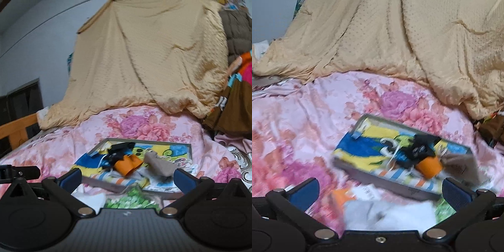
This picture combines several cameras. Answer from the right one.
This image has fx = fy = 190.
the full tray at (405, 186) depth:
0.34 m
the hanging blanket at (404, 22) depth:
0.79 m
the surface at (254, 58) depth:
0.53 m
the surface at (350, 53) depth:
0.71 m
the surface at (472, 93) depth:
0.62 m
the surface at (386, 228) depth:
0.20 m
